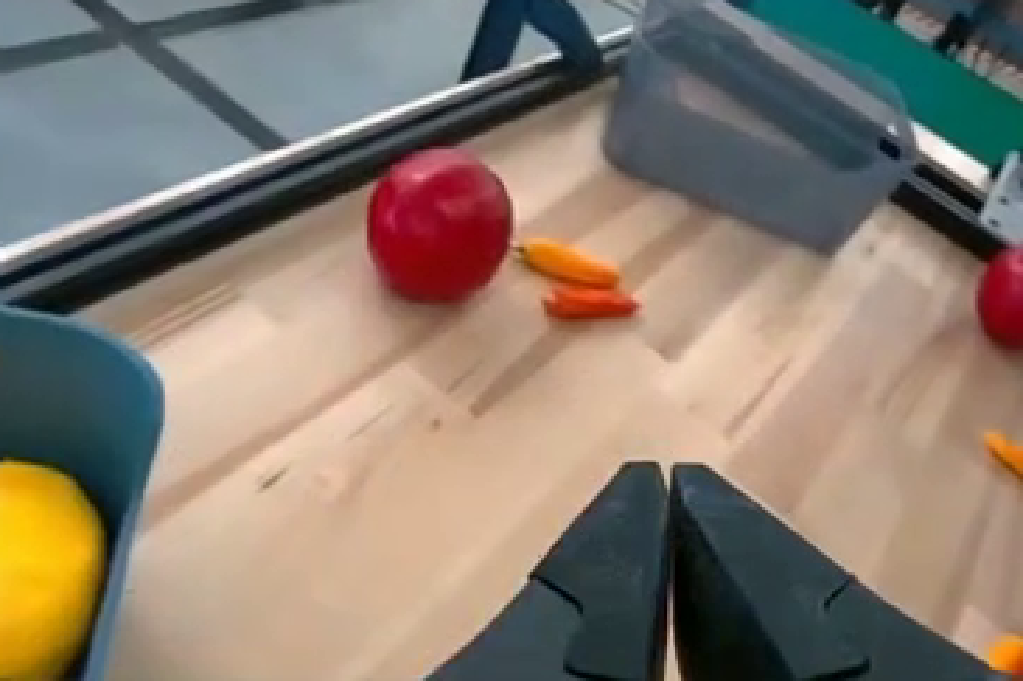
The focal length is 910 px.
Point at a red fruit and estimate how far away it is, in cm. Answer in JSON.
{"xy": [438, 205], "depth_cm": 40.4}
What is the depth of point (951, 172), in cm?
74.8
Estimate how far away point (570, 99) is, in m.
0.628
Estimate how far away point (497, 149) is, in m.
0.551
